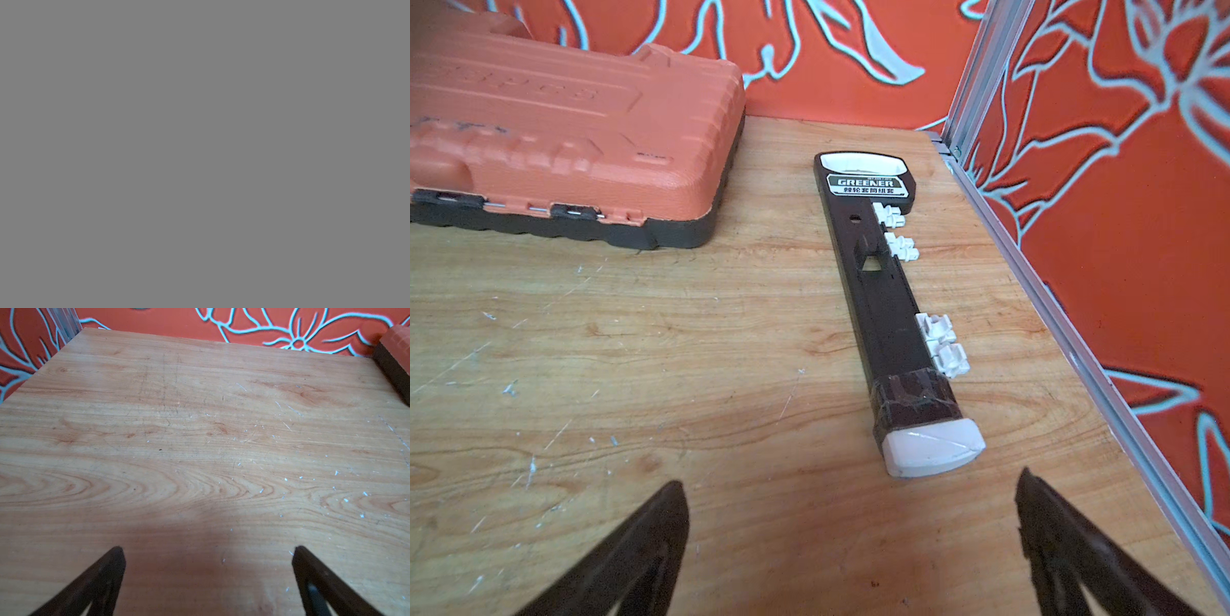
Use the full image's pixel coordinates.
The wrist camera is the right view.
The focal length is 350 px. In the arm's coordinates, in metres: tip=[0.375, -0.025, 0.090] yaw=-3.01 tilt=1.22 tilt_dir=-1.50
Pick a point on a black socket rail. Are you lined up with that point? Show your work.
Black socket rail: pixel (883, 297)
Where the gripper would land if lowered vertically: (825, 551)
Offset right in the image ~ 0.028 m
Offset up in the image ~ 0.130 m
Image right, in the arm's axes = (cos(yaw), sin(yaw)) = (cos(-3.01), sin(-3.01)) = (-0.991, -0.131)
Image up, in the arm's axes = (-sin(yaw), cos(yaw)) = (0.131, -0.991)
Move = offset right * image right + offset up * image up = 0.028 * (-0.991, -0.131) + 0.130 * (0.131, -0.991) = (-0.011, -0.132) m
Target = tip + move = (0.375, -0.025) + (-0.011, -0.132) = (0.364, -0.157) m
Length of the move = sqrt((-0.011)**2 + (-0.132)**2) = 0.132 m
Lined up (within 0.02 m)? 0.132 >= 0.02, so no
